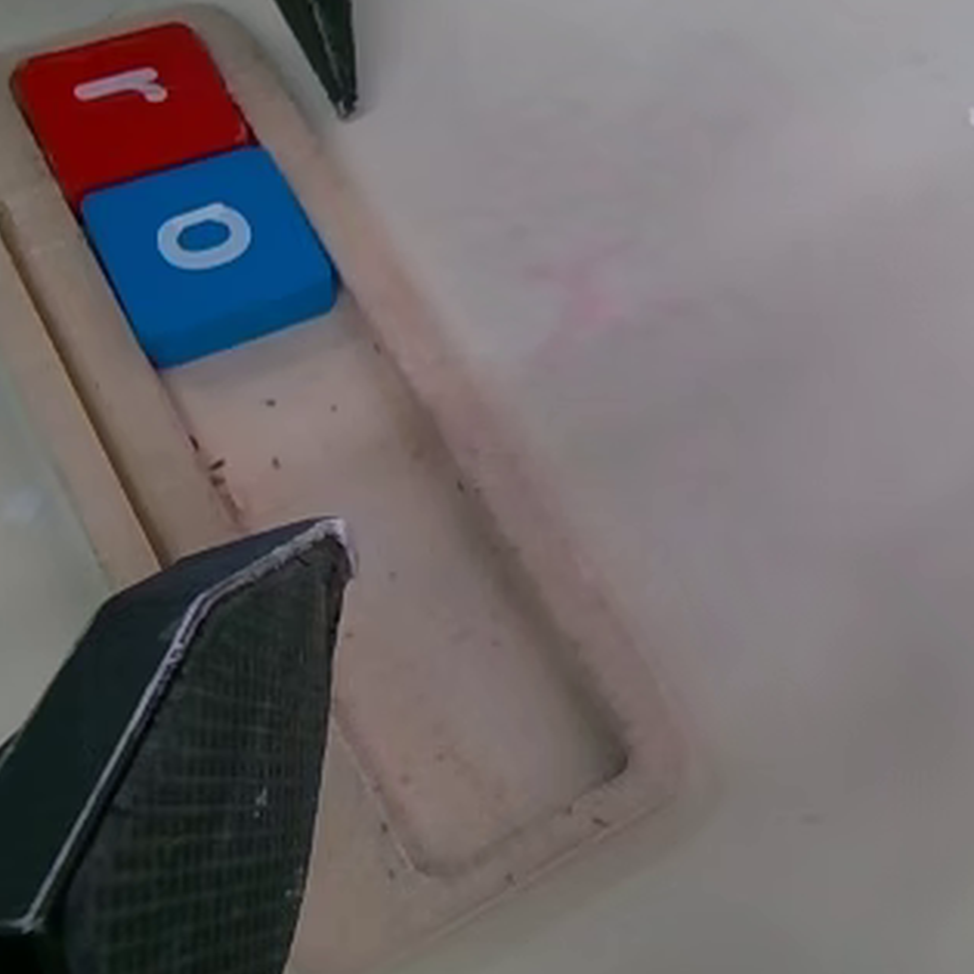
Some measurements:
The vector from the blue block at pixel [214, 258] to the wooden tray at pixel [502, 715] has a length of 3 in.
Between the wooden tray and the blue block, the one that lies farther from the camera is the blue block.
